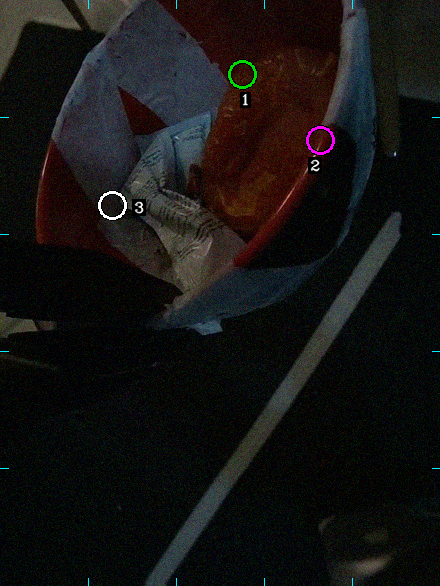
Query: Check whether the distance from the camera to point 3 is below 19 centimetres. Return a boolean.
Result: true
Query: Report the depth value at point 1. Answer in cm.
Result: 12.9 centimetres
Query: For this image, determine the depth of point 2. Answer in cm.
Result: 6.6 centimetres
